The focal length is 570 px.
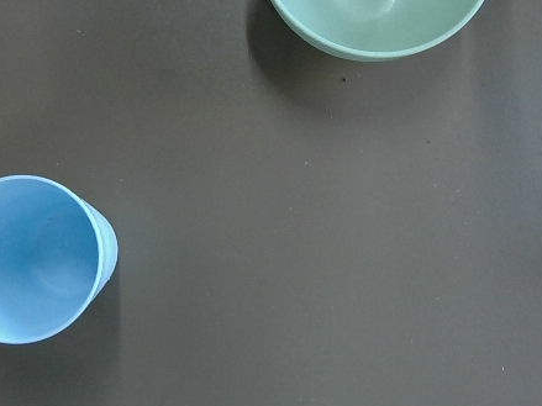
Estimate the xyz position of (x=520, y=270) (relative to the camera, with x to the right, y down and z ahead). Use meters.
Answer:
(0.153, 0.042, 0.358)

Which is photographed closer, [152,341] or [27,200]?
[27,200]

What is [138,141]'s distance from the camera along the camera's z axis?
35.1 centimetres

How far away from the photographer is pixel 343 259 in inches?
13.91

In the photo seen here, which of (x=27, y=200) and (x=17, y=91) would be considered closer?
(x=27, y=200)

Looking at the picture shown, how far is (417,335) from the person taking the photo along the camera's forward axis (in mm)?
353

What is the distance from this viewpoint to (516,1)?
367 millimetres

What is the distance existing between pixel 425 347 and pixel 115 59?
10.26 inches

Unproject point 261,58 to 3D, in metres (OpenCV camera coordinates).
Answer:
(-0.006, -0.091, 0.357)

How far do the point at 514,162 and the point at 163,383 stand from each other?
0.26 metres

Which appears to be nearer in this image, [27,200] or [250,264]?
[27,200]

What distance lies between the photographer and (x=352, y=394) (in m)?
0.35

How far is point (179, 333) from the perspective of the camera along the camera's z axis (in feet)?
1.14

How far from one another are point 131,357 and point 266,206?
0.12 metres

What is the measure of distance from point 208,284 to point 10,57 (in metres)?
0.19

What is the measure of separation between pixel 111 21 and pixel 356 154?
175 mm

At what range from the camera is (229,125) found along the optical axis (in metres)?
0.35

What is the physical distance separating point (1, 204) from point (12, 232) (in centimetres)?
3.6

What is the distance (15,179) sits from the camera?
26.4 cm

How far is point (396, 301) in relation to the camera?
0.35m

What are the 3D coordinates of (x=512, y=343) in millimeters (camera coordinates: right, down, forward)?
(147, 85, 356)
